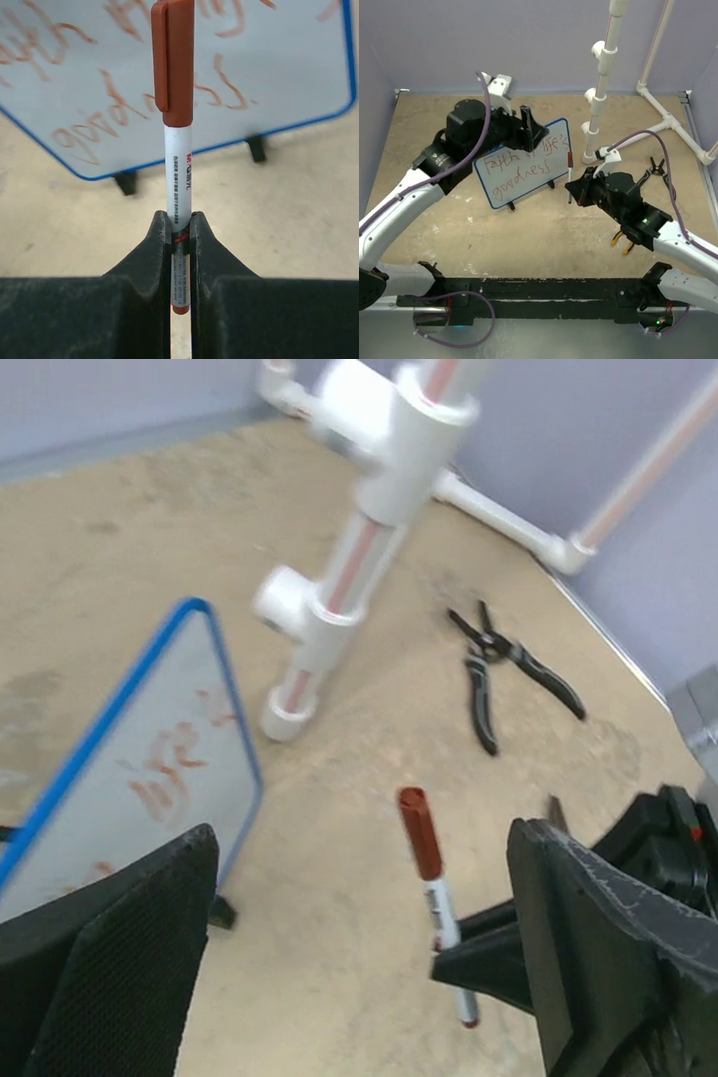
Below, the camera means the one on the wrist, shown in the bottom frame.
which one is more distant the whiteboard at x=147, y=785 or the spot at pixel x=335, y=905
The spot at pixel x=335, y=905
The spot at pixel x=115, y=562 to the spot at pixel x=319, y=984, how far? No need to be exact.
0.38 meters
Which is the more distant of the spot at pixel x=467, y=716 and the spot at pixel x=319, y=984?
The spot at pixel x=467, y=716
What's the distance to the spot at pixel x=50, y=790 from the camera position? No need to be exact.
0.25 meters
So how far away from us is the spot at pixel x=115, y=562 in this picture? No need to be exact.
0.56 meters
Give me the depth of the spot at pixel x=106, y=411. No need to be exact.
0.62 meters
depth from camera for the spot at pixel x=709, y=908
No need to be exact.
0.22 meters
How distant is the spot at pixel x=709, y=908 from the whiteboard at x=147, y=785? No need to be exact.
0.24 meters
